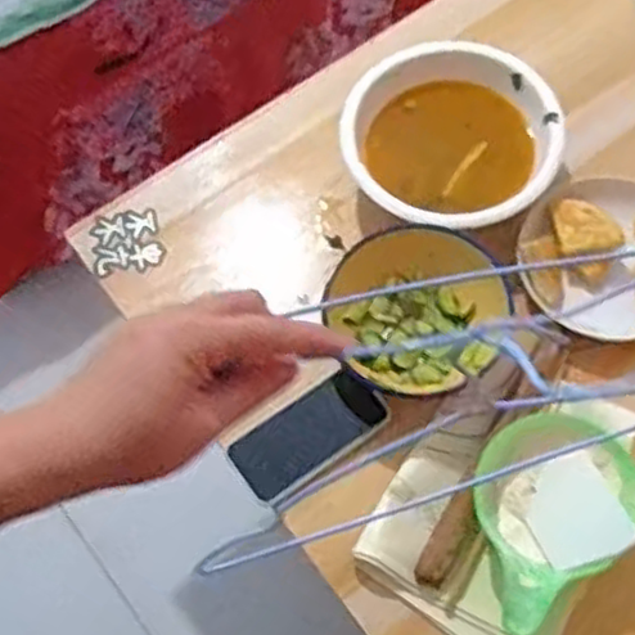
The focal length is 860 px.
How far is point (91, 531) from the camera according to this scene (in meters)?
1.328

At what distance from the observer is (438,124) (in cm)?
94.1

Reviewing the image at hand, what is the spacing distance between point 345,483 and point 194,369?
0.461 meters

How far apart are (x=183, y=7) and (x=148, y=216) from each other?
0.478m

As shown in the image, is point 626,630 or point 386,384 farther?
point 386,384

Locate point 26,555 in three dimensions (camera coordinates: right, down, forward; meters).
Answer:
(-0.445, 0.367, 1.303)

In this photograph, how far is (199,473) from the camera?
136.4 centimetres

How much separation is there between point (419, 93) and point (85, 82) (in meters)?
0.565

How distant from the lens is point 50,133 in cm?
131.4

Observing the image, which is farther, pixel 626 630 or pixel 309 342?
pixel 626 630

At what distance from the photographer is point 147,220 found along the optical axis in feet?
3.168

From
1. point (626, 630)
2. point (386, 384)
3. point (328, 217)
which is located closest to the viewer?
point (626, 630)

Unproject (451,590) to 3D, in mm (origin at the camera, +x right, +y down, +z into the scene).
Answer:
(123, 251, 761)

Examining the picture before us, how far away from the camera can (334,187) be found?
3.194 ft

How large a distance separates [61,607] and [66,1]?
859 mm

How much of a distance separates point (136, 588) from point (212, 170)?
27.37 inches

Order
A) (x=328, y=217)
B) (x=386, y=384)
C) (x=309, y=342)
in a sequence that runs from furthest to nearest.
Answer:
1. (x=328, y=217)
2. (x=386, y=384)
3. (x=309, y=342)

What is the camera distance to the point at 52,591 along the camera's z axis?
1303mm

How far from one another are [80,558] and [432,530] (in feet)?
2.464

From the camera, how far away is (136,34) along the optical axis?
4.264ft

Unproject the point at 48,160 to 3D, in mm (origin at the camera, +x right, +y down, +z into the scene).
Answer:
(-397, -226, 1341)

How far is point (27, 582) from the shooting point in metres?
1.300
